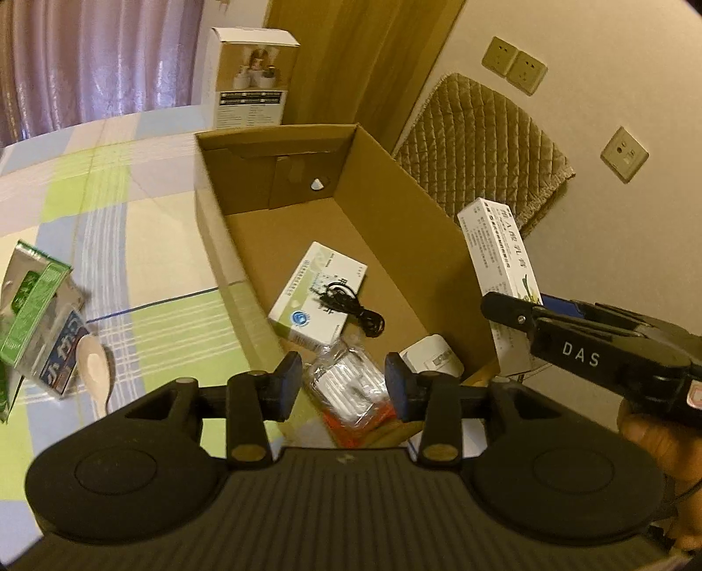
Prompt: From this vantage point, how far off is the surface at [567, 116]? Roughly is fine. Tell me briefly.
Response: Seen from the camera, the surface at [567, 116] lies at a depth of 0.51 metres.

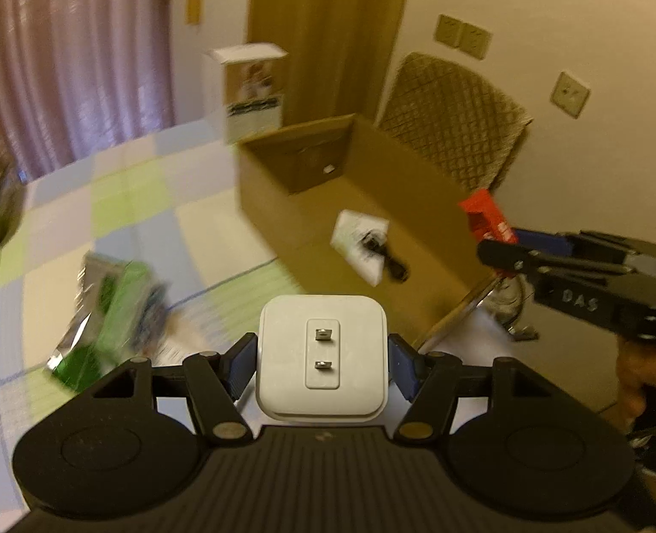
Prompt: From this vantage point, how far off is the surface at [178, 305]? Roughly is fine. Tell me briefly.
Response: Seen from the camera, the surface at [178, 305] lies at a depth of 0.36 metres.

